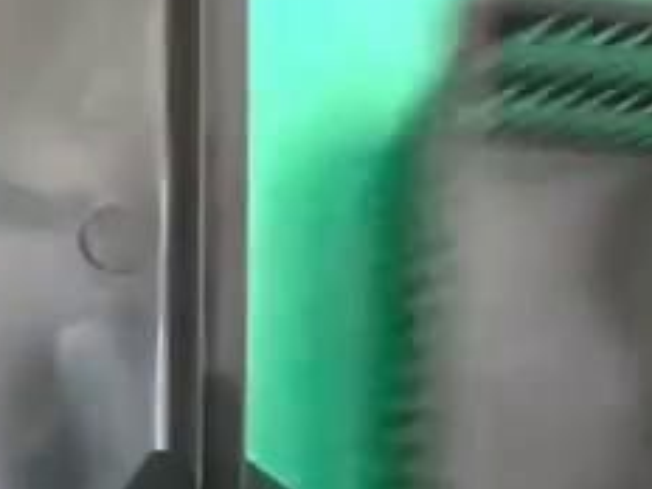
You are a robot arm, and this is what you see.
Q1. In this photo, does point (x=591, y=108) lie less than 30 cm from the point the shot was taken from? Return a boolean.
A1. true

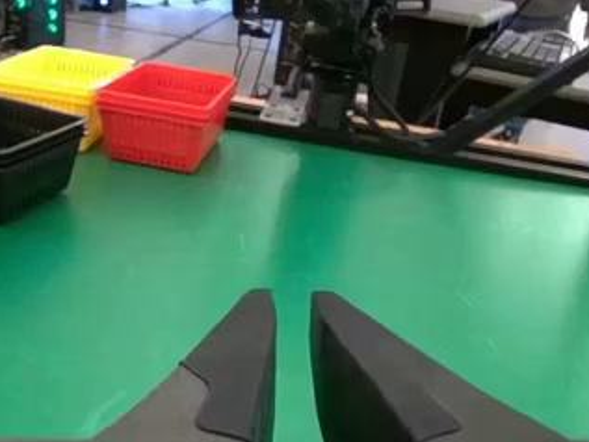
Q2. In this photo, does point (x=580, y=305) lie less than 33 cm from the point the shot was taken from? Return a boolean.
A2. false

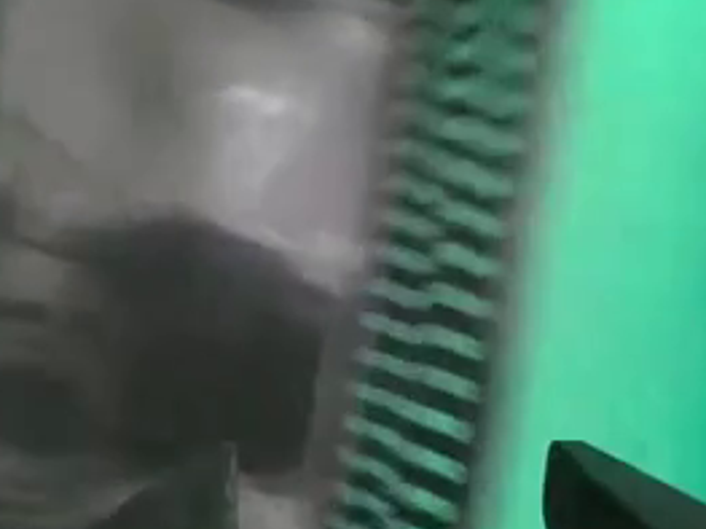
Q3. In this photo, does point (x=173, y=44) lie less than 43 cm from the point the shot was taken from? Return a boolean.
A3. true

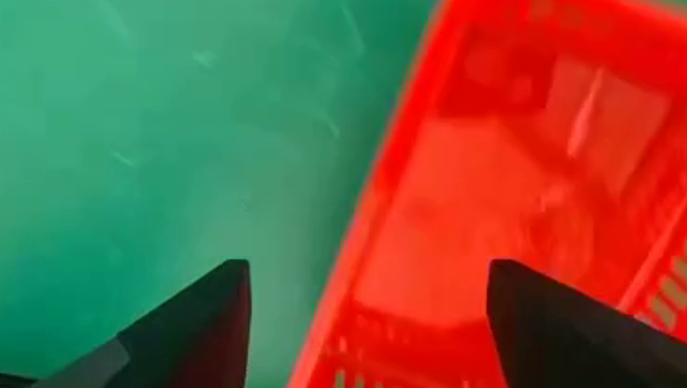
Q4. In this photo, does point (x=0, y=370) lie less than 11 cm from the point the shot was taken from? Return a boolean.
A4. false

